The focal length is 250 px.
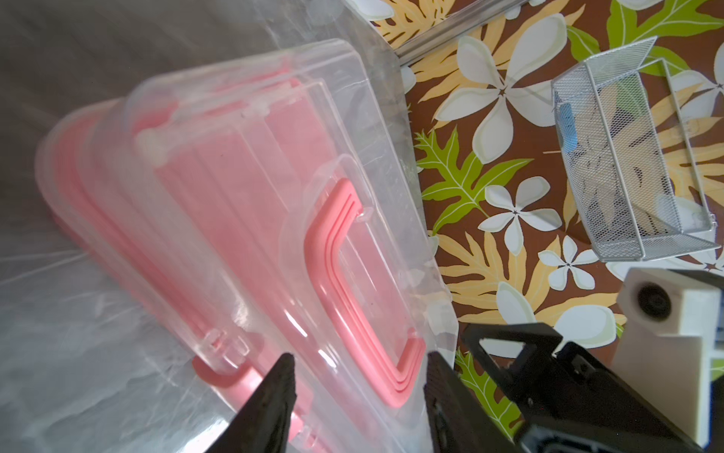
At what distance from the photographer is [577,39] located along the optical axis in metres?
0.456

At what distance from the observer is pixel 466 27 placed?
535 mm

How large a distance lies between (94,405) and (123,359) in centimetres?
2.1

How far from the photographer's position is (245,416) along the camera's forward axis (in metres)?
0.065

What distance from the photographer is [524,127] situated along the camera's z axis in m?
0.511

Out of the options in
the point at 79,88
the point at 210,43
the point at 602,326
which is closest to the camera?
the point at 79,88

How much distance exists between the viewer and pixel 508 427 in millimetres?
582

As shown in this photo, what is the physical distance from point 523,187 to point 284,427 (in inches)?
22.80

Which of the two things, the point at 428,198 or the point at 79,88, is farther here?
the point at 428,198

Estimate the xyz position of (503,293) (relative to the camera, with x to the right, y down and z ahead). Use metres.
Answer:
(0.310, 0.137, 0.561)

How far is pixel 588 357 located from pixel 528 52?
1.731 feet

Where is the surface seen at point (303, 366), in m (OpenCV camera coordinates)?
(-0.043, 0.095, 0.186)

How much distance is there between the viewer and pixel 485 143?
551 millimetres

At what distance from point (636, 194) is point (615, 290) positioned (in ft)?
0.526

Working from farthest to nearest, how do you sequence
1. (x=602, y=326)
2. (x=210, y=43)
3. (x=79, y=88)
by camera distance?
1. (x=602, y=326)
2. (x=210, y=43)
3. (x=79, y=88)

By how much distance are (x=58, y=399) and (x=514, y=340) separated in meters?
0.279

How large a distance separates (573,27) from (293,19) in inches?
19.70

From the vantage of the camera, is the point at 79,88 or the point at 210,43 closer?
the point at 79,88

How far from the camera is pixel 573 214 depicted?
1.574ft

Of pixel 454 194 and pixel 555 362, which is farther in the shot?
pixel 454 194

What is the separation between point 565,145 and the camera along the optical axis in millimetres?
403

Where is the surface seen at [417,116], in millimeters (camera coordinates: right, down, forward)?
(138, -253, 628)

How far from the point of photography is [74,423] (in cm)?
12.7
